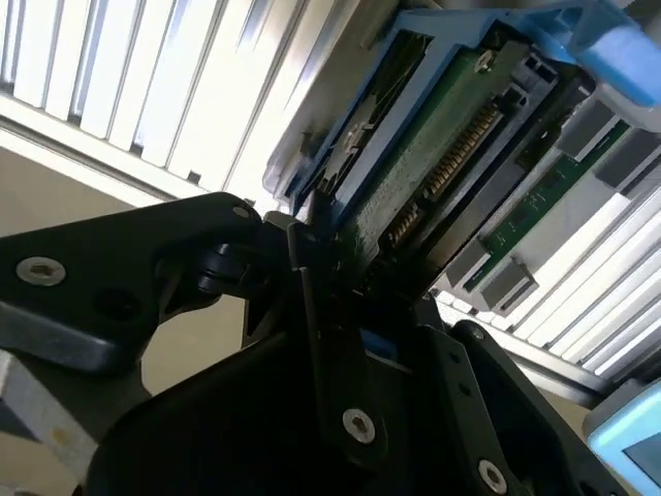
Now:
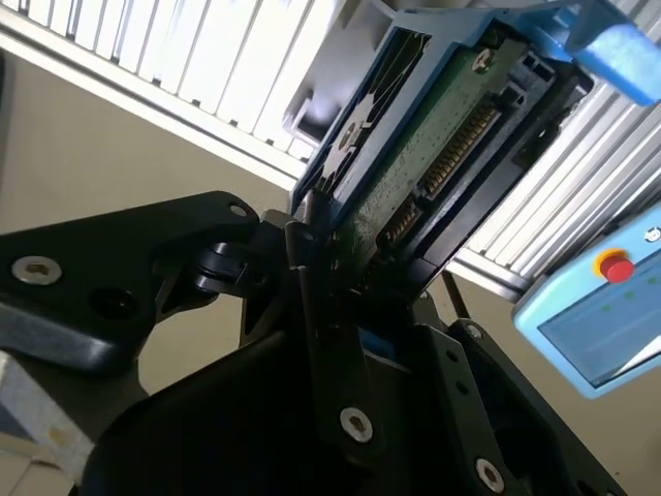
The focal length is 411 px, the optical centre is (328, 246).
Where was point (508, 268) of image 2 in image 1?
[579, 366]
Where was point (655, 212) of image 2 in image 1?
out of view
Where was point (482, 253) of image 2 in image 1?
[546, 348]
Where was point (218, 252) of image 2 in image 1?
moved
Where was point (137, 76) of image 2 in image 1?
[49, 114]
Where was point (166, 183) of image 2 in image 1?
hidden
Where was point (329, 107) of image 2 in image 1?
hidden
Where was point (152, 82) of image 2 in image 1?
[71, 121]
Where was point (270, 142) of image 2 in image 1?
hidden
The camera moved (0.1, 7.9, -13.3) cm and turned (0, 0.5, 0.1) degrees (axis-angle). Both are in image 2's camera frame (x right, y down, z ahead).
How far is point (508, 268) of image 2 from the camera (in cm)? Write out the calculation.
Same point in image 1: (579, 366)
Lens distortion: small
With the camera's turn undone = (579, 366) rotated by (0, -0.5, -0.1) degrees = (574, 365)
Shift in y = 365 − 268 = 97 px
Pixels from centre = 365 − 246 = 119 px
Depth = (focal length × move down − pixels from centre × move ahead) ÷ shift = (411 × 7.9 − 119 × (-13.3)) ÷ 97 = (3246.9 − (-1582.7)) ÷ 97 = 4829.6 ÷ 97 = 49.8 cm
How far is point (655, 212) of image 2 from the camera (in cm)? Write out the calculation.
Same point in image 1: out of view, so can't triangulate
Estimated depth ≈ 41.3 cm
